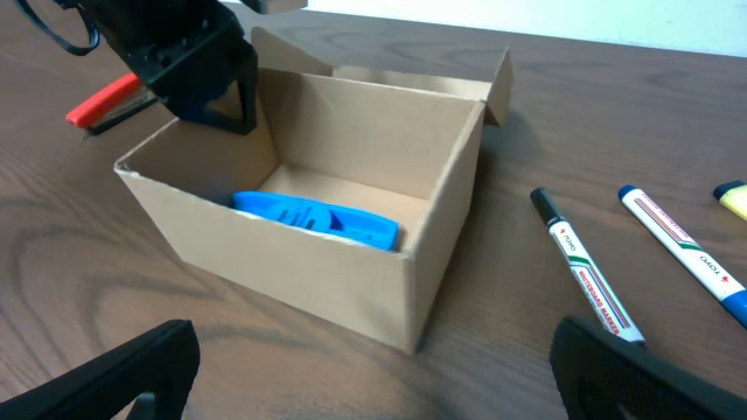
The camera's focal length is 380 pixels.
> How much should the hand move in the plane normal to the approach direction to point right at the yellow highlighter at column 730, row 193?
26.9 cm to the right, then 3.5 cm down.
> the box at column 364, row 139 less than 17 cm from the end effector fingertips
No.
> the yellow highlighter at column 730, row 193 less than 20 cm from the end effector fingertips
No.
